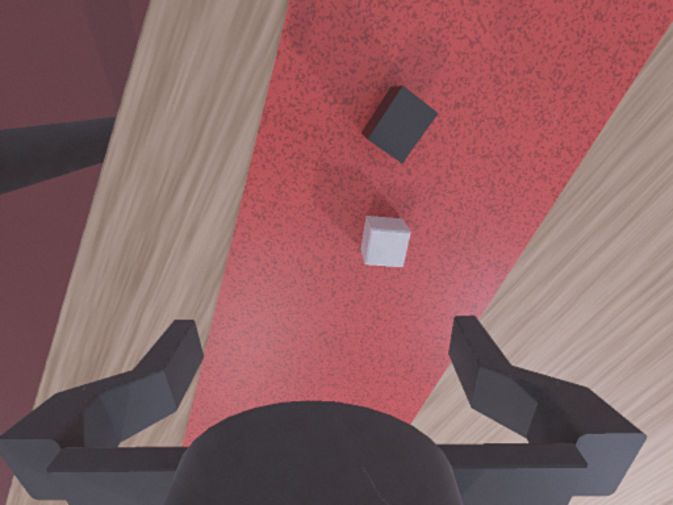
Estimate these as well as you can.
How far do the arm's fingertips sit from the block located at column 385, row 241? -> approx 11.0 centimeters
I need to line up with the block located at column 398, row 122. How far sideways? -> It's 4.0 centimeters to the right.
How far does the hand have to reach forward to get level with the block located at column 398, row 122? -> The block located at column 398, row 122: 9.7 centimeters.
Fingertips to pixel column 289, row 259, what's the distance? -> Around 13.5 centimeters, I'd say.
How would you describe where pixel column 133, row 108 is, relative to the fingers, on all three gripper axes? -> You'd move 12.5 centimeters to the left, 7.9 centimeters up and 12.4 centimeters forward.
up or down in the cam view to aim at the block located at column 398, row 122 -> It's up.
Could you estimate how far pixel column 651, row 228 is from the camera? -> It's roughly 26.3 centimeters from the lens.
